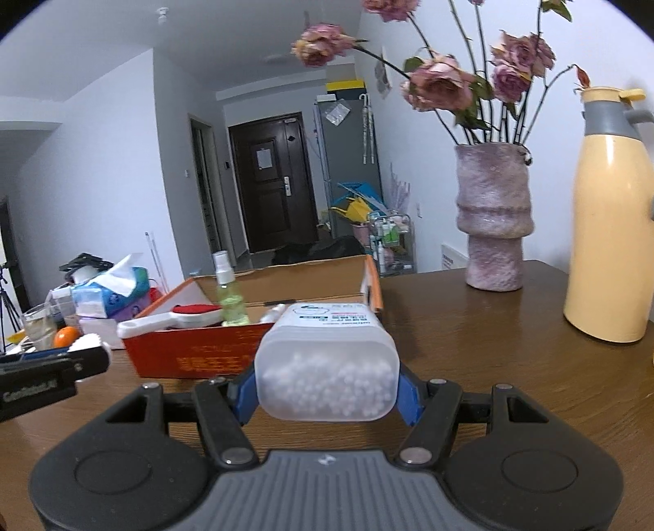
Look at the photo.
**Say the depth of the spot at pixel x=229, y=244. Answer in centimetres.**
389.1 cm

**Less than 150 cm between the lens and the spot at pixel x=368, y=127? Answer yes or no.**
no

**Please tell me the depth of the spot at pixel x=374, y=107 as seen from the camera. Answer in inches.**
94.7 in

